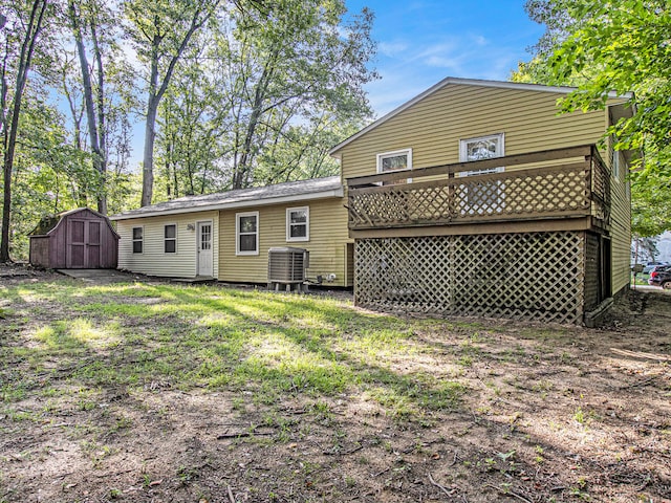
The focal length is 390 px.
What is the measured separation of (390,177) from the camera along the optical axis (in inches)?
311

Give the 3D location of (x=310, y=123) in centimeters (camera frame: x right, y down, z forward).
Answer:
(-170, -888, 2692)

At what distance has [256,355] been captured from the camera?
4250 mm

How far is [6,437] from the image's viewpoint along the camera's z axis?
237 cm

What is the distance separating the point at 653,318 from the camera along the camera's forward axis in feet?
24.8

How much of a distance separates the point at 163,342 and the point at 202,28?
24.3m

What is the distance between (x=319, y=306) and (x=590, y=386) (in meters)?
5.20

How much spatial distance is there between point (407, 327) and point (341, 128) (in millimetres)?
23555

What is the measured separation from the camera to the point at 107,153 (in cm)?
2628

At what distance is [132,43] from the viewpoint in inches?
780

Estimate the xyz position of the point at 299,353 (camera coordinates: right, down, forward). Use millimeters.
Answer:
(-407, 1149, 4379)

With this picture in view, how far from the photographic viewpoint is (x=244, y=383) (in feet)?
11.2

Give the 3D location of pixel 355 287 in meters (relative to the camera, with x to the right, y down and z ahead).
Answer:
(0.44, 0.79, 8.47)

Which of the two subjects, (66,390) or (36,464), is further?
(66,390)

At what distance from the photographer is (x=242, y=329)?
18.2 ft

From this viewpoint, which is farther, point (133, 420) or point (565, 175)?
point (565, 175)

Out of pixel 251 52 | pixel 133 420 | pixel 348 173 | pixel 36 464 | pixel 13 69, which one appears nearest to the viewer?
pixel 36 464

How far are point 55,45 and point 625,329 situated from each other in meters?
23.0

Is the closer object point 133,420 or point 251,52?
point 133,420

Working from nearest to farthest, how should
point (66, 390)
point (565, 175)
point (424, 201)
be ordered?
point (66, 390) → point (565, 175) → point (424, 201)

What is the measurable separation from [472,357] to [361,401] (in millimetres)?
1902

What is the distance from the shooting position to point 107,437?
7.84ft

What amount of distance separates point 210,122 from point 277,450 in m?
25.3
